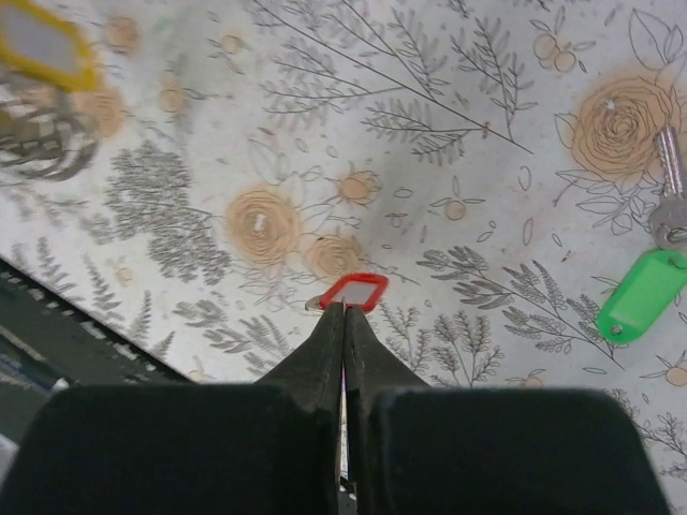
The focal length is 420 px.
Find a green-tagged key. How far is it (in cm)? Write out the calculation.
Pixel: (657, 278)
Opposite edges: (623, 279), (663, 312)
Apparent span = sqrt((663 - 623)**2 + (312 - 279)**2) = 52 px
True span ~ 2.3 cm
Depth = focal length * true span / apparent span = 420 * 2.3 / 52 = 18.6 cm
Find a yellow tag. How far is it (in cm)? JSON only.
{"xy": [66, 50], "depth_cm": 21.1}
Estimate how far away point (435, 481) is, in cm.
3.0
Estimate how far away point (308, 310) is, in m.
0.225
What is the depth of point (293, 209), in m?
0.212
